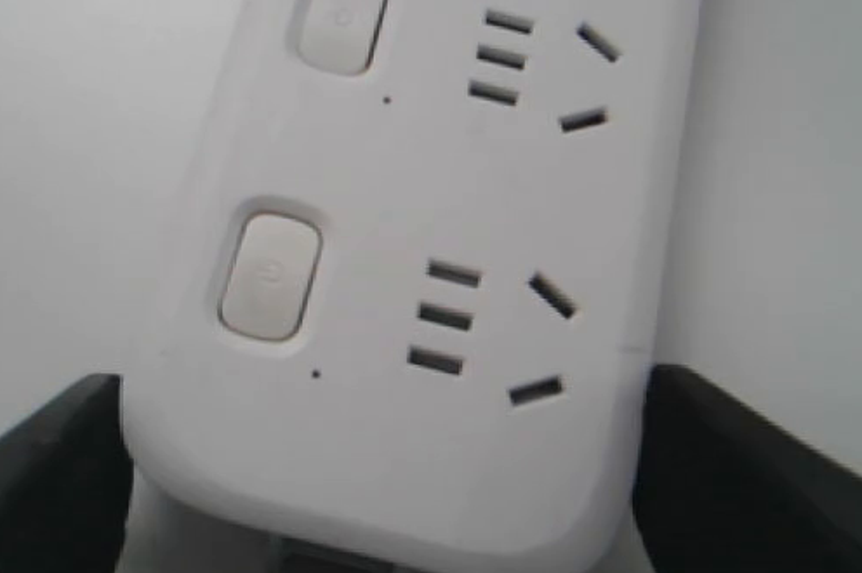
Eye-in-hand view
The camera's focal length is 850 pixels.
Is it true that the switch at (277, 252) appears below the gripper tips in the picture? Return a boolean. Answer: false
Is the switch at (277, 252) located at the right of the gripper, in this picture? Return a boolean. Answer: false
